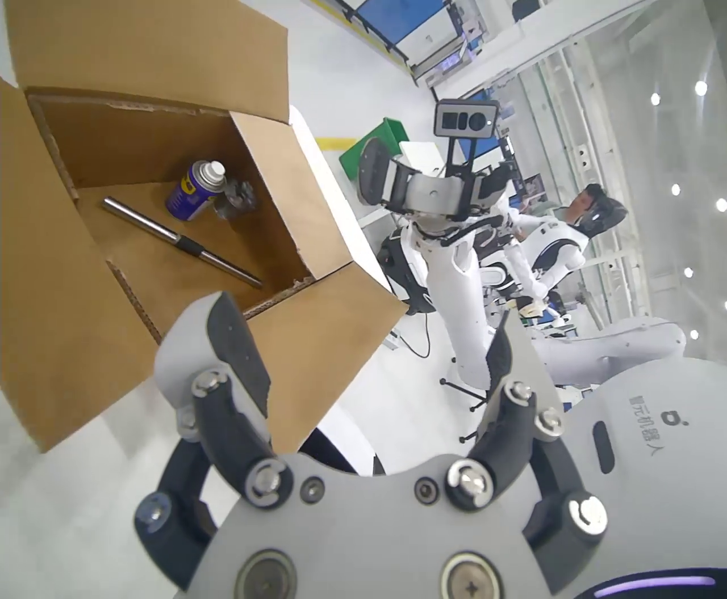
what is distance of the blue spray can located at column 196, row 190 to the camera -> Maybe 337 millimetres.
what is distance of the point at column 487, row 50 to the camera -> Maybe 4083 millimetres.
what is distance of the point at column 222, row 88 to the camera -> Maybe 301 millimetres.
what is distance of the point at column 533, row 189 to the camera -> Maybe 5209 millimetres.
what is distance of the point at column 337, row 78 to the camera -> Maybe 2447 millimetres.
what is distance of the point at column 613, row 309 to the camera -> Maybe 5162 millimetres.
